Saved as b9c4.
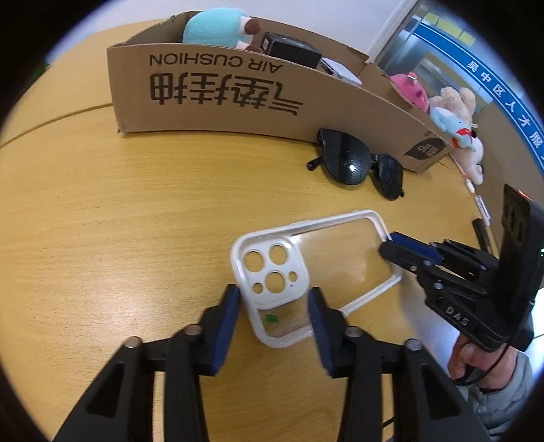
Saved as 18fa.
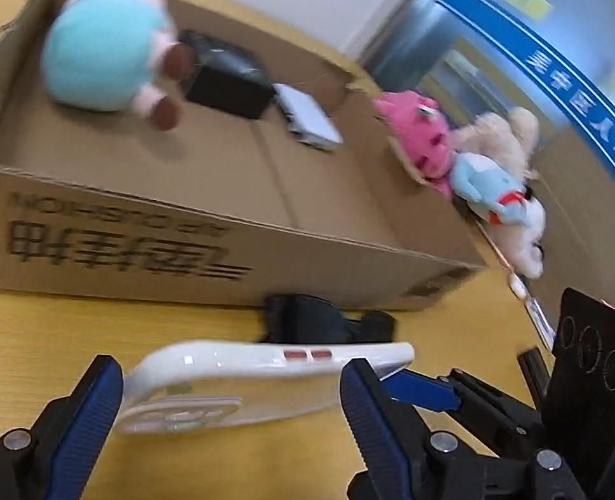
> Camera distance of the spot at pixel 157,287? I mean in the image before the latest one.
4.4 in
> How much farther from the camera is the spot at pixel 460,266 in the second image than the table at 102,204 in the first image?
7.8 in
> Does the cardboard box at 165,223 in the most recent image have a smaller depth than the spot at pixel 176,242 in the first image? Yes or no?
no
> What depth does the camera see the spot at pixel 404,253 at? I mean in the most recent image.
9.7 in
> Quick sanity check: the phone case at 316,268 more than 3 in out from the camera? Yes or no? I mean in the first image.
yes
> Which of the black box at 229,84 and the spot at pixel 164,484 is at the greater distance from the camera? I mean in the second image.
the black box at 229,84
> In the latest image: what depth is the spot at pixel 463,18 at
35.9 in
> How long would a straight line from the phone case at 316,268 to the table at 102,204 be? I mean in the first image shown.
6.7 in
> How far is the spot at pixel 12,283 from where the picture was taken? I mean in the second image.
5.9 in
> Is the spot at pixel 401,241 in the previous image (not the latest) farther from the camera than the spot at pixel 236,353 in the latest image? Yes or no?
yes
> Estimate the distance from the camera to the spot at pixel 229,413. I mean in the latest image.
6.1 in
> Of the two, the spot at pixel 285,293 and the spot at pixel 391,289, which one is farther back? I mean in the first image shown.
the spot at pixel 391,289
